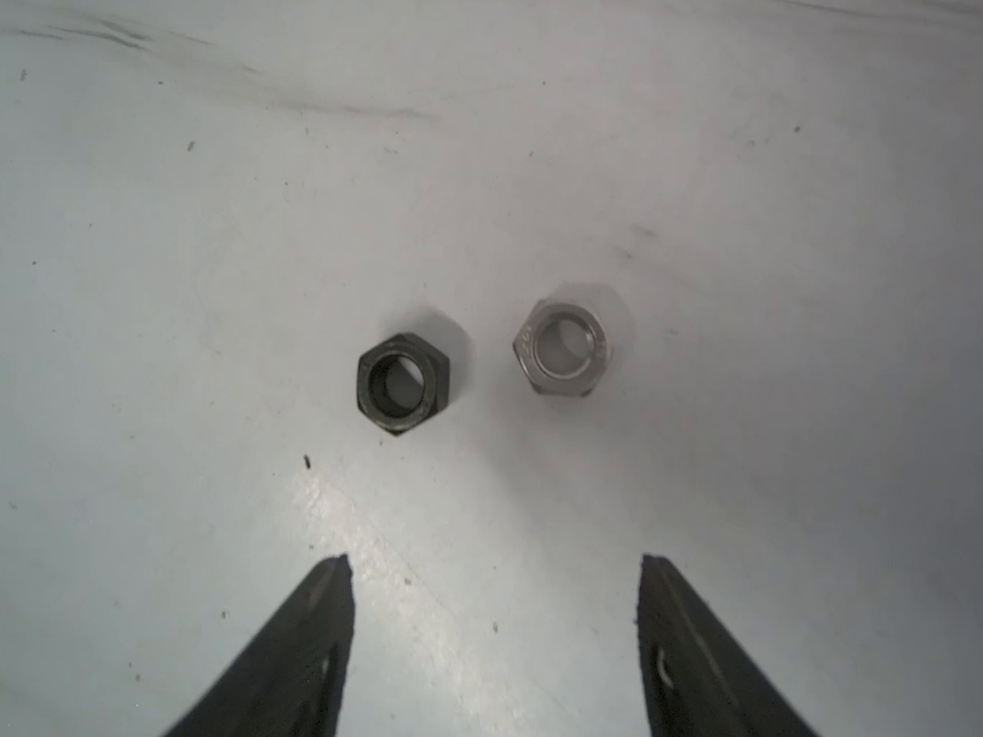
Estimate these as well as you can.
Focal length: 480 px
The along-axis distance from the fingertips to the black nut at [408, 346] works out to 5.1 cm.
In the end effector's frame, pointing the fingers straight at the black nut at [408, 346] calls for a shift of 2.6 cm to the left and 2.0 cm up.
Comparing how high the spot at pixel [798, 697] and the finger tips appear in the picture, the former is lower.
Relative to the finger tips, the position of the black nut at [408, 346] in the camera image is higher.
